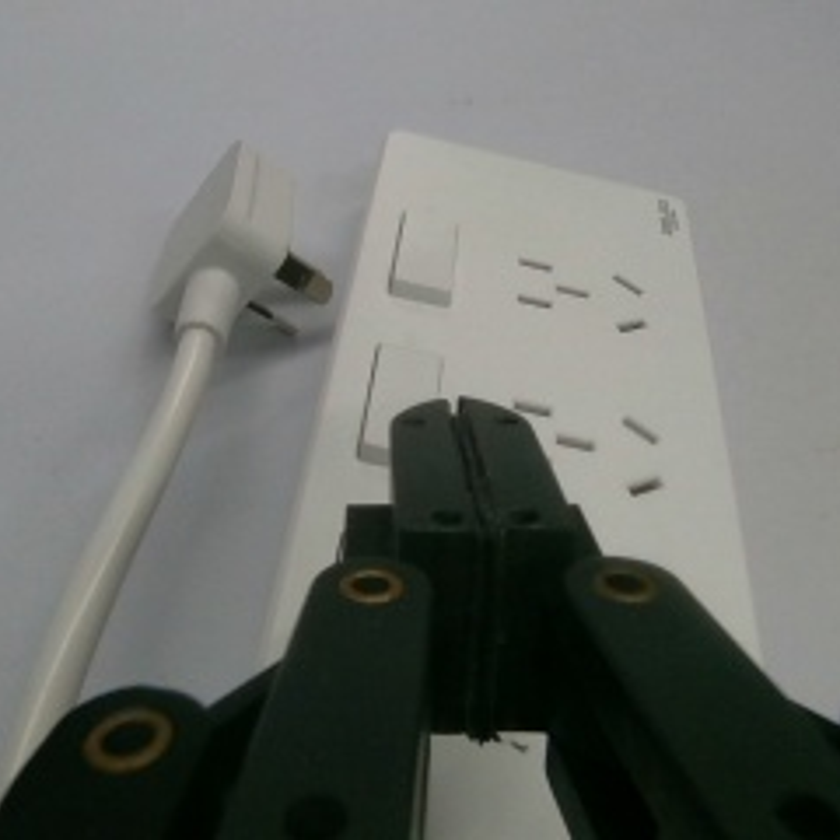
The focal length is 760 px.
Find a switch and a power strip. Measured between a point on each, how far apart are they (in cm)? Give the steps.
Switch: pixel (421, 274), depth ≈ 16.9 cm
Power strip: pixel (526, 306), depth ≈ 17.4 cm
Gap across the image ≈ 2.5 cm
Depth gap = 17.4 - 16.9 = 0.5 cm
Distance = √(gap across the image² + depth gap²) = √(2.5² + 0.5²) = 2.5 cm
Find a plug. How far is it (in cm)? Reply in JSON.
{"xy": [229, 246], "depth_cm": 15.7}
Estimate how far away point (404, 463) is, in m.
0.090
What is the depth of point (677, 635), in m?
0.065
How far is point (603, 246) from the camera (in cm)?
19.1
